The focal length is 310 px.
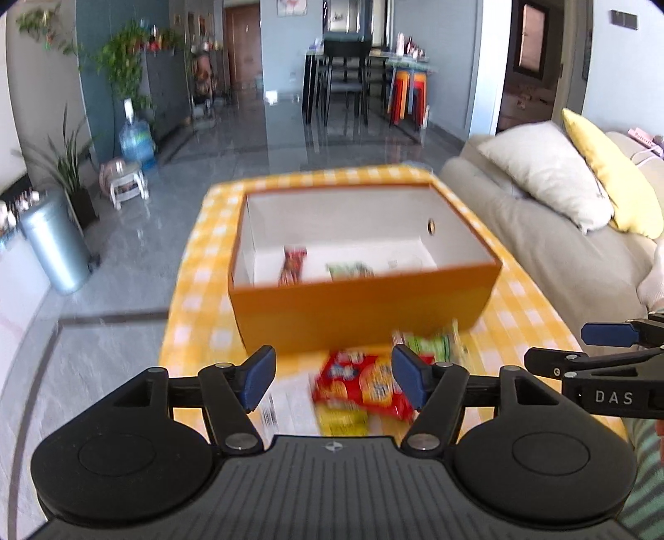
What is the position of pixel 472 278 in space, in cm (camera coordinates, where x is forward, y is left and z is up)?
(31.2, -14.9, -0.1)

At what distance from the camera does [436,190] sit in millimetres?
447

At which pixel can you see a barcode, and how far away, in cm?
[269, 415], 28.4 cm

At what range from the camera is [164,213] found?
1421 mm

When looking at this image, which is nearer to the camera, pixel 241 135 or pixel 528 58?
pixel 241 135

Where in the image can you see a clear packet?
[405,262]

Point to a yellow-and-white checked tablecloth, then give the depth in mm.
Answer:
(523, 299), 425 mm

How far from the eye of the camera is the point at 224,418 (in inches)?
2.70

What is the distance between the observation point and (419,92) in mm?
2332

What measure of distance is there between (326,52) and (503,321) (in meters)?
2.799

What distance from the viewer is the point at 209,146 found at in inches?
88.75

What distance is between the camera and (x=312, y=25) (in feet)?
11.159

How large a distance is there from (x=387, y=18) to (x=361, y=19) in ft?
2.791

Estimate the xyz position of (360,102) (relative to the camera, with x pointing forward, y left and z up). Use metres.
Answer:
(2.775, -0.264, 1.772)

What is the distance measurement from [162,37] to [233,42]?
8.104 feet

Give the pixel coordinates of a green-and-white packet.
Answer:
[348,270]

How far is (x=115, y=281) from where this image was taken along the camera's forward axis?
1.024 metres

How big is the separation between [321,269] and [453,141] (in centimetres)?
243.0

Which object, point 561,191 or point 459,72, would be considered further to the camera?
point 459,72

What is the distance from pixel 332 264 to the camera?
47.5 cm

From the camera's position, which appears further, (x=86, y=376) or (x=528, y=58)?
(x=528, y=58)

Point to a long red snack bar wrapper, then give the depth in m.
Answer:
(292, 263), 0.445 m
